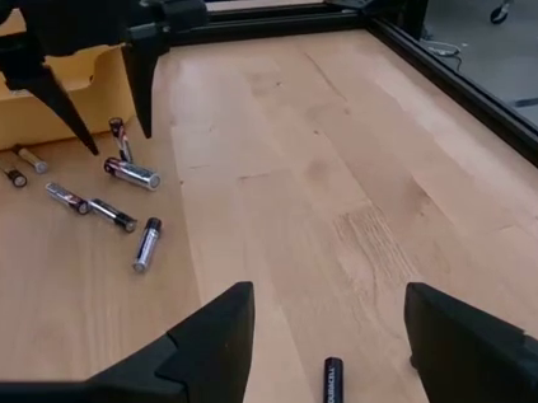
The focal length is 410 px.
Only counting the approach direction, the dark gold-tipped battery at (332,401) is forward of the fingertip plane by 0.066m.
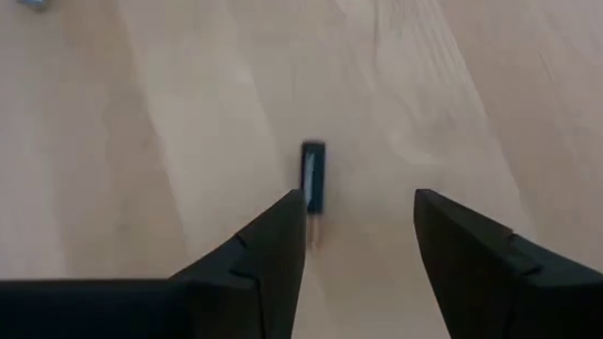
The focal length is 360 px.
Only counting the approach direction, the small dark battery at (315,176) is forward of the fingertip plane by 0.041m.
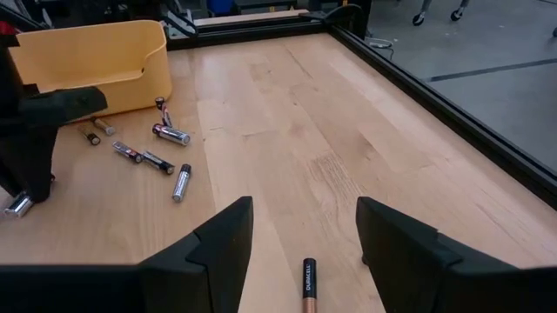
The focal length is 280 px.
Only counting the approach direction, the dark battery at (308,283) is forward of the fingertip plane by 0.067m.
